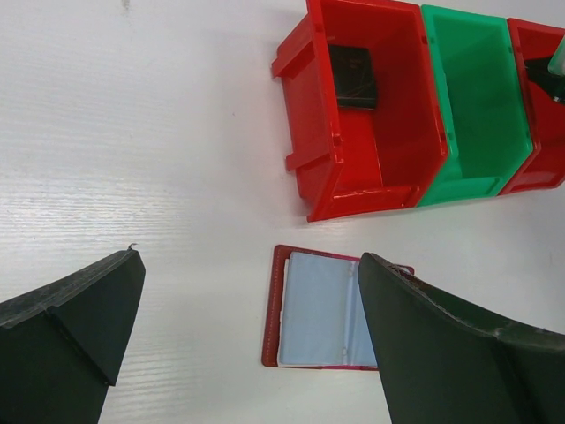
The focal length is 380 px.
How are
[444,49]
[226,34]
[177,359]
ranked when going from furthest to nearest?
[444,49], [226,34], [177,359]

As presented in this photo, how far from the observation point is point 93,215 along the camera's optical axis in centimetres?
27.7

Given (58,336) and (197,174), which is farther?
(197,174)

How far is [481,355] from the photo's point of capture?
0.219 ft

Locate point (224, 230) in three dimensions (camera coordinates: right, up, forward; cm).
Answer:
(-4.9, -1.5, 32.2)

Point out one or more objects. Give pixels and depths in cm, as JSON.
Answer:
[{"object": "card holder", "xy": [319, 309], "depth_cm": 34.9}]

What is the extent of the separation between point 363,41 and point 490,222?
0.865 ft

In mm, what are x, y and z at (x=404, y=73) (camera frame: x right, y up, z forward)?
(113, 128, 361)

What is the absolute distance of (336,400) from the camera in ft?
1.139

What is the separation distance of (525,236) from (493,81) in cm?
20.8

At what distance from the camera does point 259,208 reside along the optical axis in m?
0.338

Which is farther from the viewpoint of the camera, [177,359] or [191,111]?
[191,111]

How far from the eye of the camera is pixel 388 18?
1.135ft

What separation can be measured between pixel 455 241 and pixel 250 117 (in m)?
0.270

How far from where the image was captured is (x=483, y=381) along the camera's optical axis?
6.6 cm

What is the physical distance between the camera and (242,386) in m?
0.310

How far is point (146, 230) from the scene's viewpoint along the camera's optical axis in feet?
0.961
